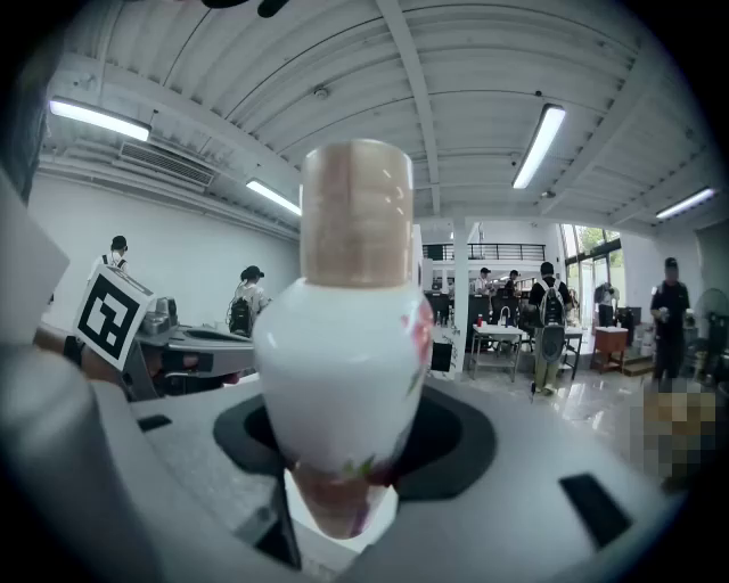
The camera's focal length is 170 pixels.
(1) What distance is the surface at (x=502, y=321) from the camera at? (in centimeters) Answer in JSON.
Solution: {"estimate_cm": 259.0}
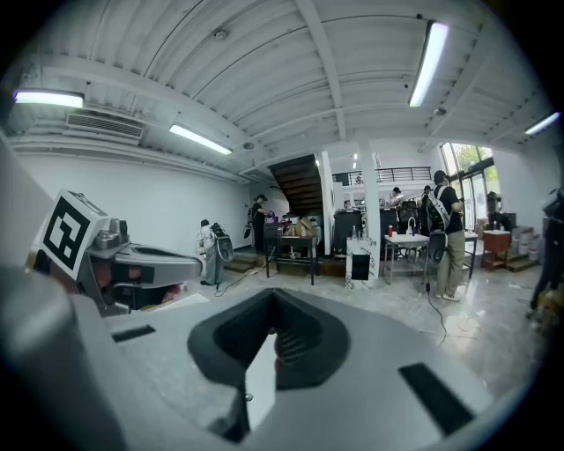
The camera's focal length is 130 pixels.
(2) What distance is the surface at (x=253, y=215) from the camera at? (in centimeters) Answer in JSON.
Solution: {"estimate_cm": 350.3}
